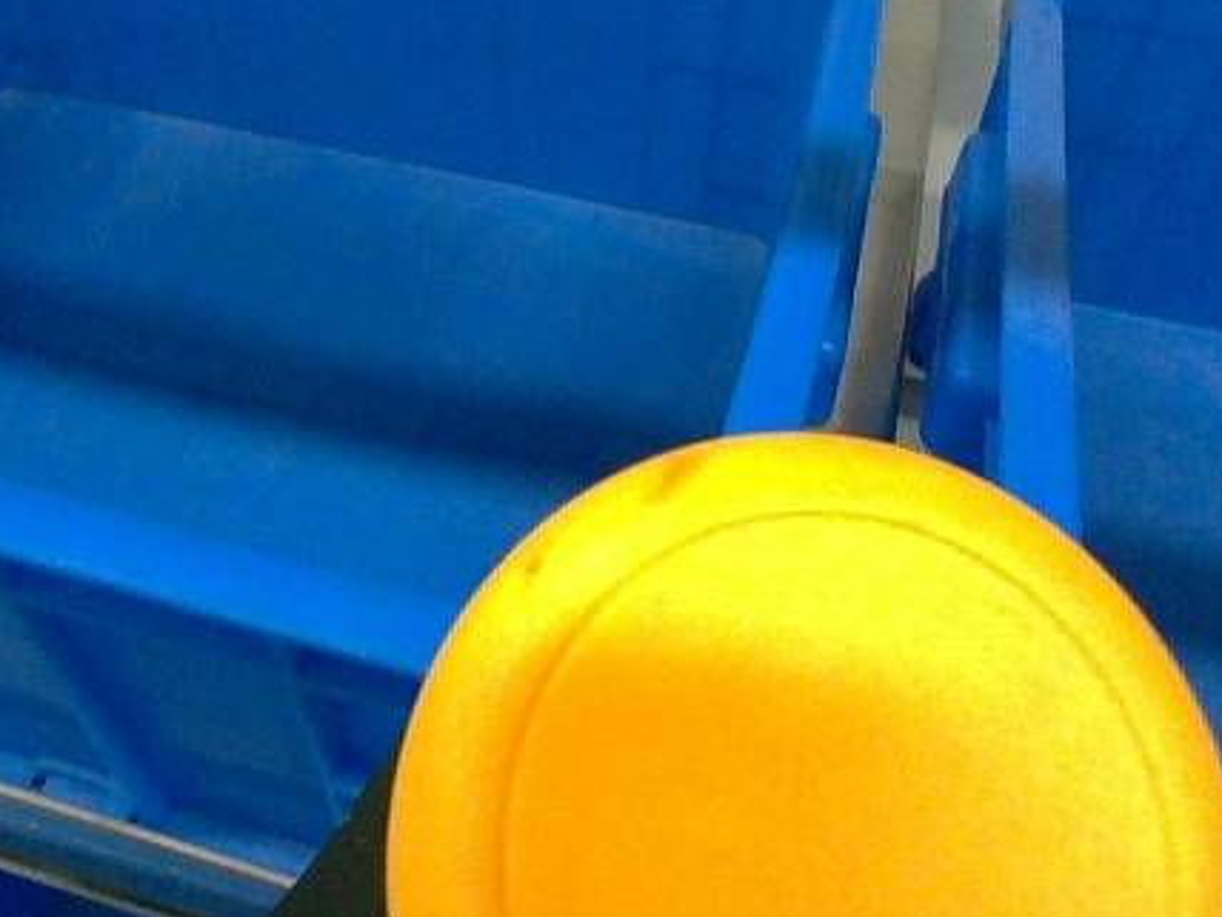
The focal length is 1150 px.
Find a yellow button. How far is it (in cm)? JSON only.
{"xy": [815, 755], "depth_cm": 6.9}
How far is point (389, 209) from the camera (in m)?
0.509
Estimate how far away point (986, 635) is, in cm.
7.2
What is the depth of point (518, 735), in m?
0.070
